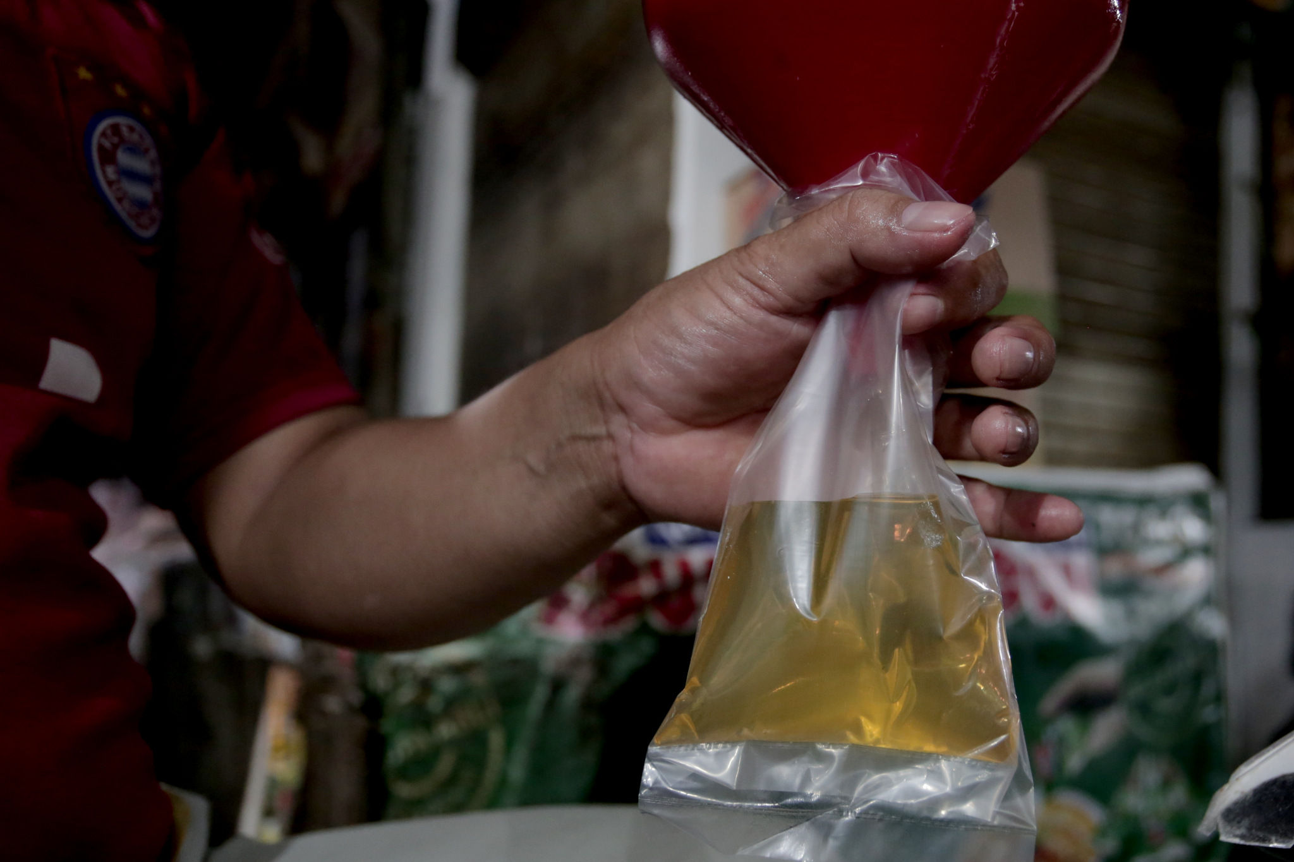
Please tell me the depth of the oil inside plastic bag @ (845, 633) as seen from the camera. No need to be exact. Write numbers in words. Fourteen inches
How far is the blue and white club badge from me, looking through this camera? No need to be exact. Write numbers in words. Eighteen inches
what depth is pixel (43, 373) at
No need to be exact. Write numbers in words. Sixteen inches
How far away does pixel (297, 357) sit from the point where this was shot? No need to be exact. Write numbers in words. Twenty-two inches
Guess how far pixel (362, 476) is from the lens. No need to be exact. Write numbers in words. Twenty inches
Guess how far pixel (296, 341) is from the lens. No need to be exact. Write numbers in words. Twenty-two inches
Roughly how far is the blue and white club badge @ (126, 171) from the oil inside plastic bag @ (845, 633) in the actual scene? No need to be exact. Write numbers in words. Fifteen inches
